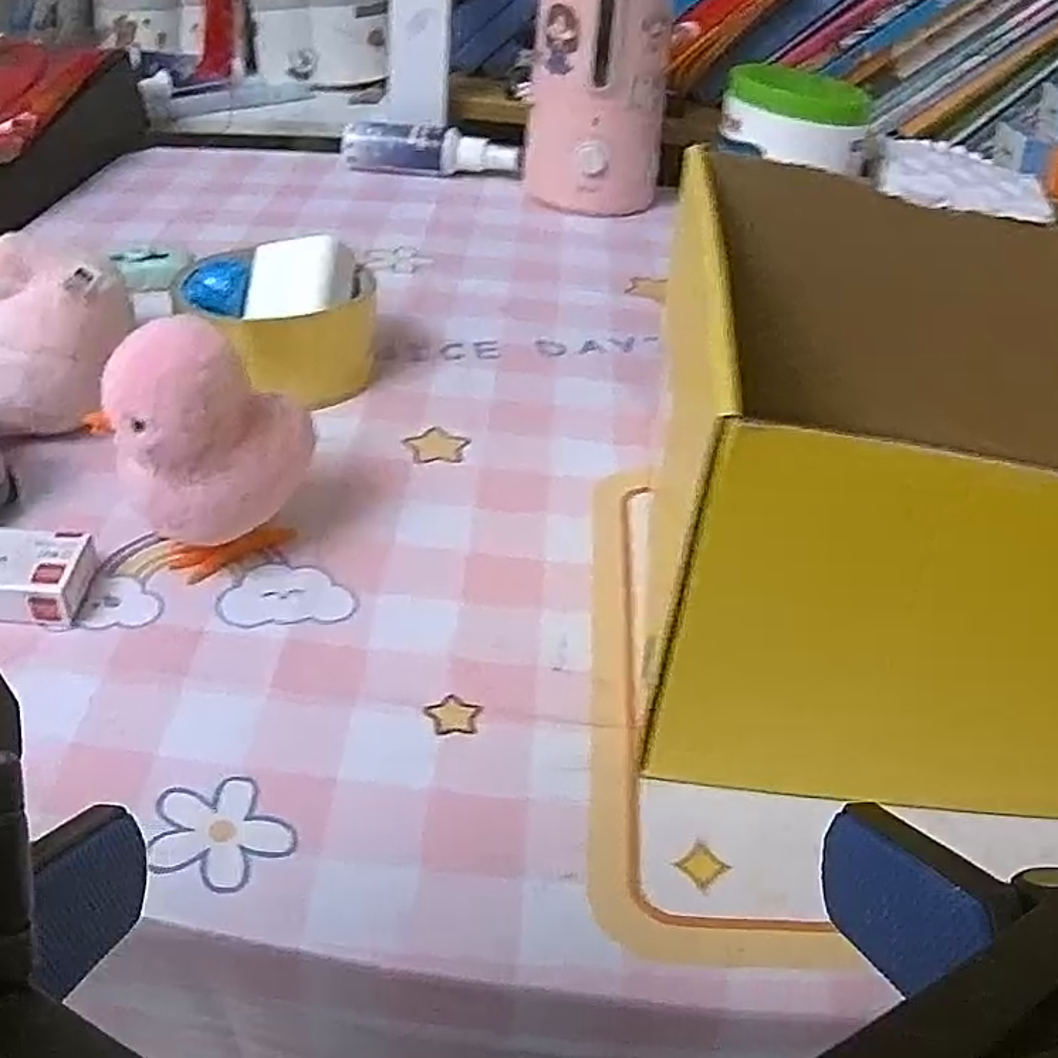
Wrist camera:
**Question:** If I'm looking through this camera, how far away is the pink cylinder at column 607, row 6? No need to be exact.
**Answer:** 56 centimetres.

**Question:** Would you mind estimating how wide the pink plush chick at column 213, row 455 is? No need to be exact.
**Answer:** Close to 6 centimetres.

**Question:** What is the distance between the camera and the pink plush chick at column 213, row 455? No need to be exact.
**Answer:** 32 centimetres or so.

